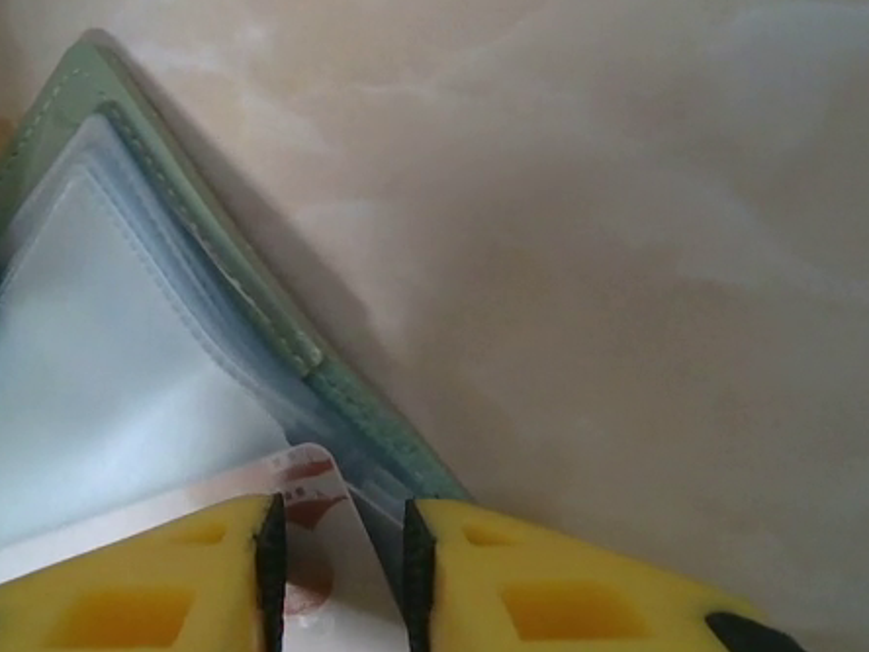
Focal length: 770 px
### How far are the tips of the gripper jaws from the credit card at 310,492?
1.3 cm

